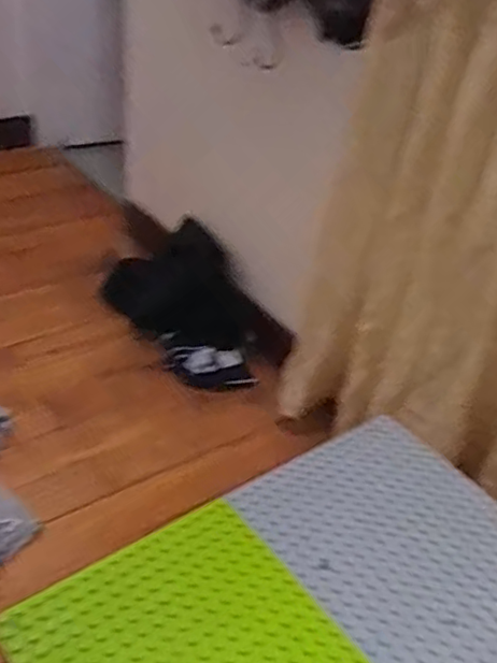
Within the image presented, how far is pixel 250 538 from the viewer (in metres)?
0.680

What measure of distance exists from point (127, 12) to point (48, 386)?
0.844m

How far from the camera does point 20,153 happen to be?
2.025 metres

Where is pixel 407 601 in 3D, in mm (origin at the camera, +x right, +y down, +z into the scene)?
(152, 260, 636)

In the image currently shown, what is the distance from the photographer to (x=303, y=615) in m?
0.616

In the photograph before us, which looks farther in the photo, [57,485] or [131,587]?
[57,485]

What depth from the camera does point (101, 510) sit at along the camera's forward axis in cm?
105.2

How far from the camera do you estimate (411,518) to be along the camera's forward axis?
0.716m

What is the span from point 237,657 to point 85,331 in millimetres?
963

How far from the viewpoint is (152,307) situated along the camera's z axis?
1518mm

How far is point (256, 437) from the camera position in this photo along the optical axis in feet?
3.978

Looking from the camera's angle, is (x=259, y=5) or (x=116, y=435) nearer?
(x=259, y=5)

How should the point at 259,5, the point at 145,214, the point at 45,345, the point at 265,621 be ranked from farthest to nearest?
the point at 145,214
the point at 45,345
the point at 259,5
the point at 265,621

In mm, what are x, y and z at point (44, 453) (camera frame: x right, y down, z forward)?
(-349, 210, 1137)

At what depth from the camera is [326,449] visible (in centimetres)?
79.2

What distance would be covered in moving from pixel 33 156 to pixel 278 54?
43.47 inches

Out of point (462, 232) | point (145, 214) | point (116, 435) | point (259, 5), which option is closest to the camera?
point (462, 232)

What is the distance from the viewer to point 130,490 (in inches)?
42.97

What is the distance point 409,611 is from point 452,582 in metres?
0.065

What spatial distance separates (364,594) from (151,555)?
0.210 metres

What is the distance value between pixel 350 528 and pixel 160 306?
900 millimetres

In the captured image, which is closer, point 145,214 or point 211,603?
point 211,603

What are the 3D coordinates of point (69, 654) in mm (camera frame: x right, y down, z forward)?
(-154, 278, 564)
